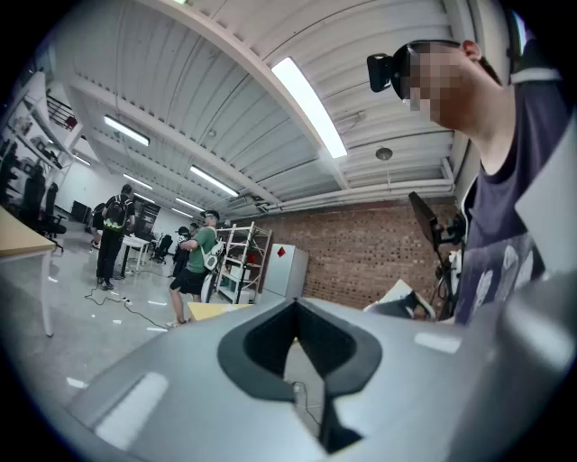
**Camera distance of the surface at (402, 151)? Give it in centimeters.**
145.1 centimeters

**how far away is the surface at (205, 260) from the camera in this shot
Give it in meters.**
1.442 meters

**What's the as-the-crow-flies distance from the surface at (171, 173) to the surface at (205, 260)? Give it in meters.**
3.577 meters

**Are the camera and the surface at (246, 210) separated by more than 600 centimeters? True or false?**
False

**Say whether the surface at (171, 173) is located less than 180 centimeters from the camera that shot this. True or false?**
False

